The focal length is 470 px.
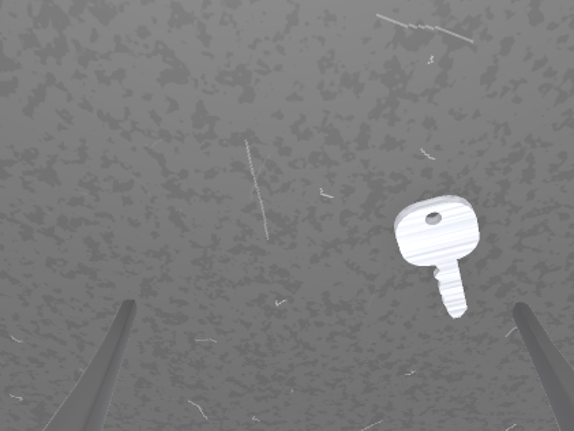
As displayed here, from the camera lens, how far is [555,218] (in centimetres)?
11.5

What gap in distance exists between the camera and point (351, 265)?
12.7 centimetres

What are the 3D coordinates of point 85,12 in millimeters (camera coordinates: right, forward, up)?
(-37, 87, 37)

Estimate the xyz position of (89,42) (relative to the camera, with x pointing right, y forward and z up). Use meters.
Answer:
(-0.038, 0.091, 0.033)

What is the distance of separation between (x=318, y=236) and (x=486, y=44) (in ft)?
0.189

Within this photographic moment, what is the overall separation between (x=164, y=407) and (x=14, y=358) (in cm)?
5.3

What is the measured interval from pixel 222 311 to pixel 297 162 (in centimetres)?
5.6

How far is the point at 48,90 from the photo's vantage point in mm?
97

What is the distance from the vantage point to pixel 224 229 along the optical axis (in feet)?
0.393

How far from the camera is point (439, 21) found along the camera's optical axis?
0.284 ft

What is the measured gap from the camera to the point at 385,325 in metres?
0.142

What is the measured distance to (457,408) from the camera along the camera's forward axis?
0.170m

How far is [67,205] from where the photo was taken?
11.6cm
